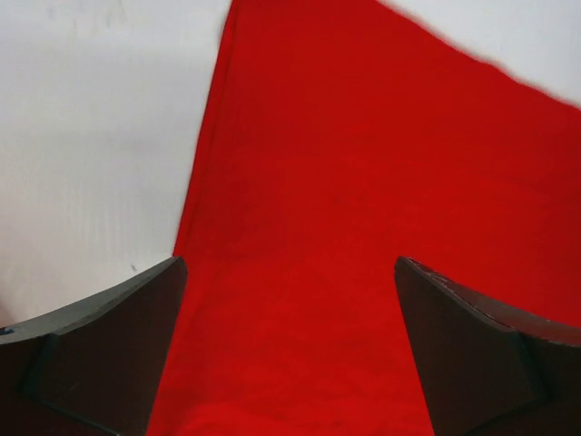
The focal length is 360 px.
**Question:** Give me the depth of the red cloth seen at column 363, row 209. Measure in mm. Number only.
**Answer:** 299

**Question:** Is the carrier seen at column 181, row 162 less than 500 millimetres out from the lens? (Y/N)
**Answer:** Not found.

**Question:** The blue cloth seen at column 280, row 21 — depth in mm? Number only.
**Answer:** No blue cloth in view.

